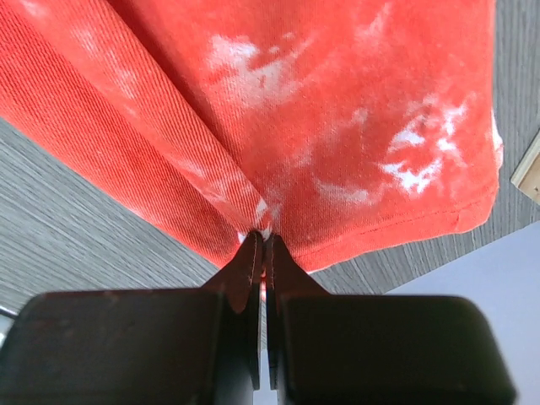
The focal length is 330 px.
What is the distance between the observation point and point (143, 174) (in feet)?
0.40

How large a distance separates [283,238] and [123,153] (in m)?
0.07

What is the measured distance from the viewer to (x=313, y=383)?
0.03 metres

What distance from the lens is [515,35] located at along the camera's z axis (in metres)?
0.12

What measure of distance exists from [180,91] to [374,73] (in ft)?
0.22

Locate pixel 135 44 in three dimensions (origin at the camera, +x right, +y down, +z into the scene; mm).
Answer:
(-39, -45, 93)

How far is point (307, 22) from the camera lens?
0.330 ft

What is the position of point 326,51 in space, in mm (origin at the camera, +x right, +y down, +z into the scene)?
(18, -49, 108)

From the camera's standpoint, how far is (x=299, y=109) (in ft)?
0.39

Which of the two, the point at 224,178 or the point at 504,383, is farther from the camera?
the point at 224,178

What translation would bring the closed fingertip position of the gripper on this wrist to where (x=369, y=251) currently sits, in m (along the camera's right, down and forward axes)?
(0.053, 0.007, 0.019)

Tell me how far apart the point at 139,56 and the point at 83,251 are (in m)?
0.09

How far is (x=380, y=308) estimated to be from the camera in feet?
0.11

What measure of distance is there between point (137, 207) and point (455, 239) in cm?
17.9

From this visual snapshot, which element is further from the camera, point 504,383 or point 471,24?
point 471,24

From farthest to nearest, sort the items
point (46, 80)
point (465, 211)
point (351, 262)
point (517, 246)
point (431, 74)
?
point (517, 246)
point (351, 262)
point (465, 211)
point (431, 74)
point (46, 80)

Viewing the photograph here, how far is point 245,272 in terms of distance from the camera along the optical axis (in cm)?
9.6

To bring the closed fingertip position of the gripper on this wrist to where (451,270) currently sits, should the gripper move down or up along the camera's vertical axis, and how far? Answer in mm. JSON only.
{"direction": "down", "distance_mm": 28}

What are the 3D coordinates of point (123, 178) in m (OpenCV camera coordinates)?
(-0.054, -0.009, 0.120)

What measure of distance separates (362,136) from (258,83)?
0.154 feet

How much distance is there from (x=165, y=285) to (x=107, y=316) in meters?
0.14

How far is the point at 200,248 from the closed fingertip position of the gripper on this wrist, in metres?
0.03

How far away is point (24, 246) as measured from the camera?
0.441 feet

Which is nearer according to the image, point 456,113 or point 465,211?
point 456,113

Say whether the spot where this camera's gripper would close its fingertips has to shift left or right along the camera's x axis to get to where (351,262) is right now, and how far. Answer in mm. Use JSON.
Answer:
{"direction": "right", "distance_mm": 49}

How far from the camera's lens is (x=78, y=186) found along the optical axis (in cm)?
12.2

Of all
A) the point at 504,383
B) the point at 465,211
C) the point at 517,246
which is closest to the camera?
the point at 504,383
